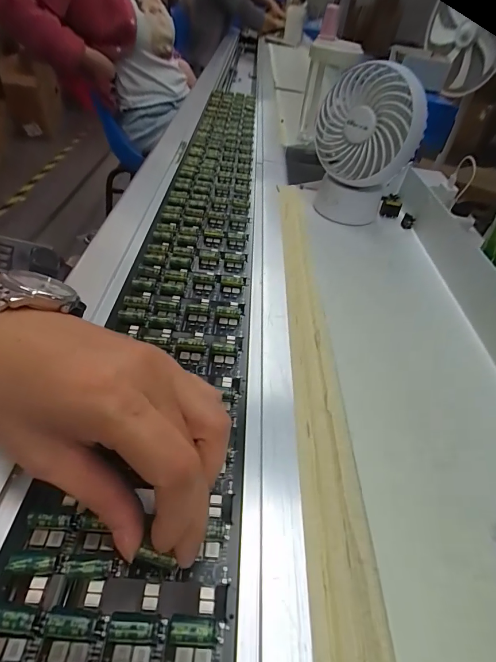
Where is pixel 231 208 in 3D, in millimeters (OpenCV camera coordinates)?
(-21, -150, 442)

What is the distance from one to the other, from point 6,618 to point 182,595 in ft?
0.237

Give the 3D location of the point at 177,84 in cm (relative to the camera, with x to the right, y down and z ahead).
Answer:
(-21.4, -75.2, 110.2)

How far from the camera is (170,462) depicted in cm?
13.8

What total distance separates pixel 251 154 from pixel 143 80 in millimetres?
727

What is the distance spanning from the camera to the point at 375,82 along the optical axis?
36.1cm

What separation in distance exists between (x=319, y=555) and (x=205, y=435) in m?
0.082

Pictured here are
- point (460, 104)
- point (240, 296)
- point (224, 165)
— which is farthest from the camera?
point (460, 104)

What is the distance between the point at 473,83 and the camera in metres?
1.385

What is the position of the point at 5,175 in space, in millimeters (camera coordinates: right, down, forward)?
(-1120, -717, 1669)

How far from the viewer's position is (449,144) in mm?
1620

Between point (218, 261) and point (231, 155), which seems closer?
point (218, 261)

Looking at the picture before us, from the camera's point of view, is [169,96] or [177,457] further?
[169,96]

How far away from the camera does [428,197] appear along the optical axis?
466 millimetres

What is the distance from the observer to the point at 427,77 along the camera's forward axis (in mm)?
897

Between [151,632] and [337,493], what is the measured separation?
0.361ft

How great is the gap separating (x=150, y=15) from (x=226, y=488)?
1289 millimetres

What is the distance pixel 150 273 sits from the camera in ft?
1.082

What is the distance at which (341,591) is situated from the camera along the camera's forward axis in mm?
168

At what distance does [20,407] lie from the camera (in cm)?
14.5

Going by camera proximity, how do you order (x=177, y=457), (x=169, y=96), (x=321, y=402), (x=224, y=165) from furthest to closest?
1. (x=169, y=96)
2. (x=224, y=165)
3. (x=321, y=402)
4. (x=177, y=457)

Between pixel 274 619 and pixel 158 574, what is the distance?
0.190 feet

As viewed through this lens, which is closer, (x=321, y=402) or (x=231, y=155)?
(x=321, y=402)
